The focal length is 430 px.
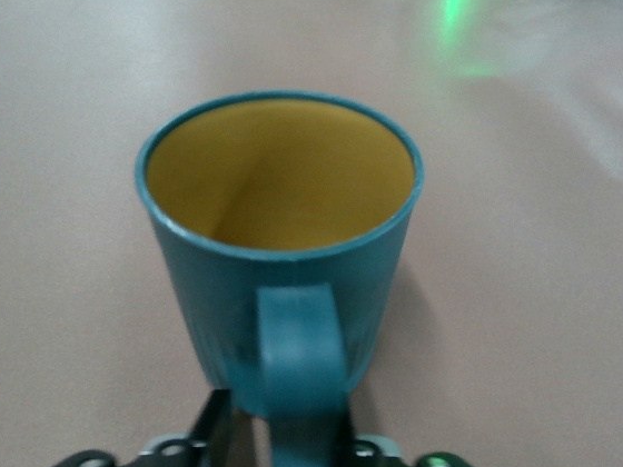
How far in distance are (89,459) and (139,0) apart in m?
0.586

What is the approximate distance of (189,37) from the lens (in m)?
0.458

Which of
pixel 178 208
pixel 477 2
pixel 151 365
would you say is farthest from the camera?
pixel 477 2

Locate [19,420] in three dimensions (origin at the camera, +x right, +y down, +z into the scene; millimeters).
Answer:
(-110, 71, 157)

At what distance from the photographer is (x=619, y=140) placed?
0.331m

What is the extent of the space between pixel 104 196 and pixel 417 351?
20.0 cm

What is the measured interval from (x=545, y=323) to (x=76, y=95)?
0.373 m

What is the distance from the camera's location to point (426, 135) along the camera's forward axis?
32.6cm

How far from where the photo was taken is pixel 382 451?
0.379 ft

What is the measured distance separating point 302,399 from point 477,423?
98 mm

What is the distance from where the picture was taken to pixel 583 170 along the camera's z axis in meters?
0.300

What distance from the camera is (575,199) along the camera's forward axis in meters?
0.274

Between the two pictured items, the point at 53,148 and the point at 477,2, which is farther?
the point at 477,2

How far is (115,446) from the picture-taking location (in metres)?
0.153

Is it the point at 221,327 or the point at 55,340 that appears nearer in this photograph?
the point at 221,327

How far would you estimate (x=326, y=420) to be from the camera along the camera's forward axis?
0.354ft

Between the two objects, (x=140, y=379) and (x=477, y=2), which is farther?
(x=477, y=2)

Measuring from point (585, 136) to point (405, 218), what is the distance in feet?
0.930

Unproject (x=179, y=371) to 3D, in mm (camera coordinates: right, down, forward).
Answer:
(-55, 57, 175)

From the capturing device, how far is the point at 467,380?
17.8 cm

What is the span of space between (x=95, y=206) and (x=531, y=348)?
0.243 meters

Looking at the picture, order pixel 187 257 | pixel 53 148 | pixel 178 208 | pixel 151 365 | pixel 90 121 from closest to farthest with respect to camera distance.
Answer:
1. pixel 187 257
2. pixel 178 208
3. pixel 151 365
4. pixel 53 148
5. pixel 90 121

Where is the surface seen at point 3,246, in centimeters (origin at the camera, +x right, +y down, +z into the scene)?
(-16.3, 0.7, 22.4)
